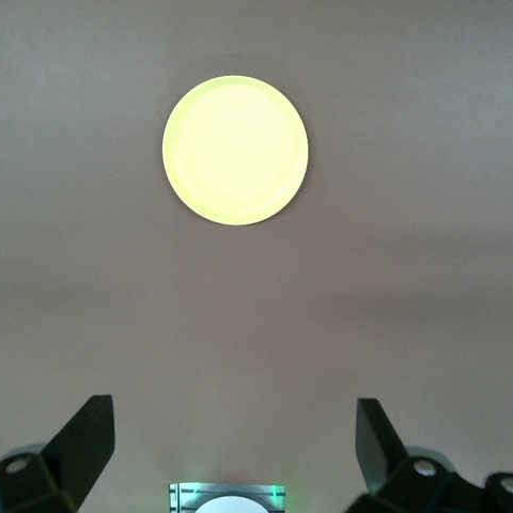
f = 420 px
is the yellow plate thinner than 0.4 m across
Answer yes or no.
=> Yes.
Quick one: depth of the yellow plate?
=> About 0.538 m.
